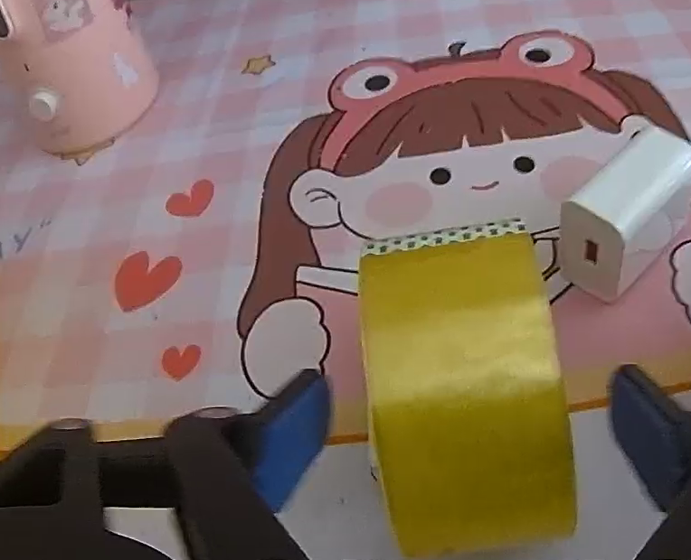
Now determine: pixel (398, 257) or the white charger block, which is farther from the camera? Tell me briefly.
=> The white charger block is farther.
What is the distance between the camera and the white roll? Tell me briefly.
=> I can't see the white roll here.
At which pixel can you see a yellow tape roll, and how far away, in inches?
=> (468, 390), 5.5in
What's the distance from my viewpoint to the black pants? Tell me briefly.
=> I don't see any black pants in this image.
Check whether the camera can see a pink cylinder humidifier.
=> yes
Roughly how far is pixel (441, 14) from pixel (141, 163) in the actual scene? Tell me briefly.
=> I get 7.6in.
